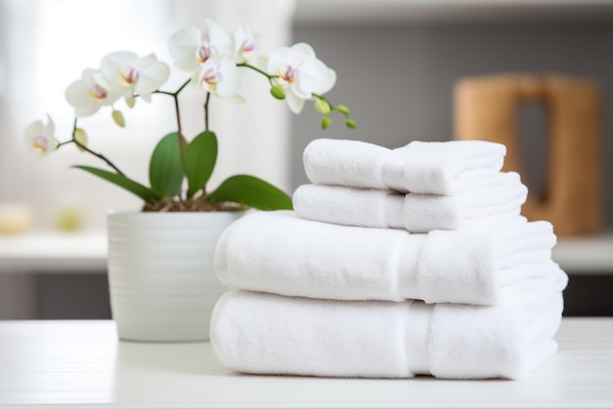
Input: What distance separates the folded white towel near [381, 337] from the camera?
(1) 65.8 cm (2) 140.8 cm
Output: (2)
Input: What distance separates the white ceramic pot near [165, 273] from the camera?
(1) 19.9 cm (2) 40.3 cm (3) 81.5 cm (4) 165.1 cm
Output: (4)
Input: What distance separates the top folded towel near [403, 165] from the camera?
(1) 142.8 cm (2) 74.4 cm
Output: (1)
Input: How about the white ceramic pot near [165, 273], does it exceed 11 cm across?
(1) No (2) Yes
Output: (2)
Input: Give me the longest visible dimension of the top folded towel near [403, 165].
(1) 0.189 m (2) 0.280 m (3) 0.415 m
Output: (1)
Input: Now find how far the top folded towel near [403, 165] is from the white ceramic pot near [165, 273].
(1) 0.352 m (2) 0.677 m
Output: (1)
